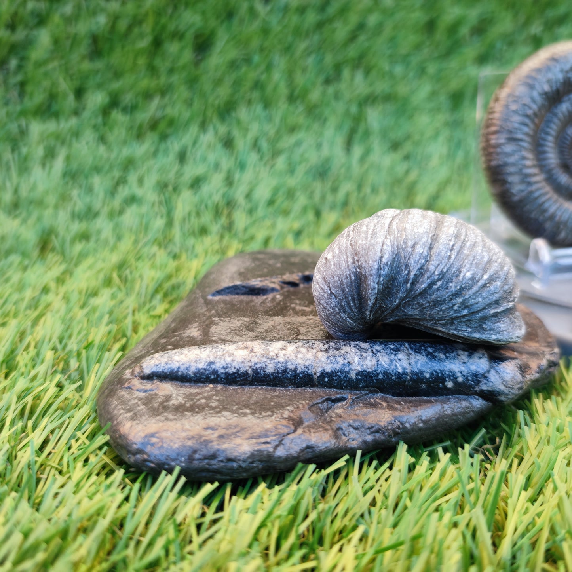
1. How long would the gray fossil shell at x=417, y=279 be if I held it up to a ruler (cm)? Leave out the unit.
5.3
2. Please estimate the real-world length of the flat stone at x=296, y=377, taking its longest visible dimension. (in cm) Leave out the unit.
12.0
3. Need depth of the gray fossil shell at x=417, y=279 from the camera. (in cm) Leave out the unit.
22.0
